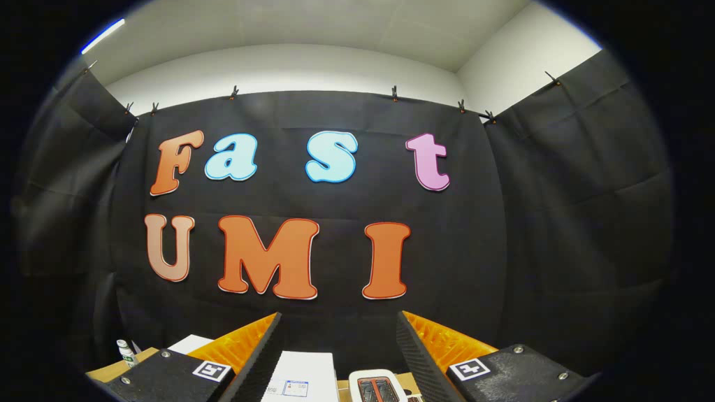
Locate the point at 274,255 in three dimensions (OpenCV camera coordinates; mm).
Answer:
(-258, 192, 661)

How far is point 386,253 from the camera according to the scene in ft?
2.28

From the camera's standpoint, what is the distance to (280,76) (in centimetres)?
116.8

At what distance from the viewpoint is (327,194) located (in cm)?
73.8

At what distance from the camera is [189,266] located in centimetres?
62.8

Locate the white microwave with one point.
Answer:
[300,401]

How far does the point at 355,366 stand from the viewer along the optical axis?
56.6 cm

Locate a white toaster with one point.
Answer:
(377,399)

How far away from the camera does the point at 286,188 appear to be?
28.90 inches

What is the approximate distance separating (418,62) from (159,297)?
2315 mm

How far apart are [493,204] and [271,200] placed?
839 millimetres

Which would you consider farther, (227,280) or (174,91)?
(174,91)

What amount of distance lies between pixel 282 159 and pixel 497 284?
3.136 feet

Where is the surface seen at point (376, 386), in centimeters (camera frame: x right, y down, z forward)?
(5.6, 48.8, 35.6)

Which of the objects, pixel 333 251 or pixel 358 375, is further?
pixel 333 251

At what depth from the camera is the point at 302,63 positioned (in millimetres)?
1236

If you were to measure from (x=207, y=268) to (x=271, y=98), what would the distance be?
83.5 centimetres

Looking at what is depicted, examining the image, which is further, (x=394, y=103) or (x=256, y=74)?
(x=256, y=74)

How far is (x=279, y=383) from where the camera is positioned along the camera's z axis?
0.885ft
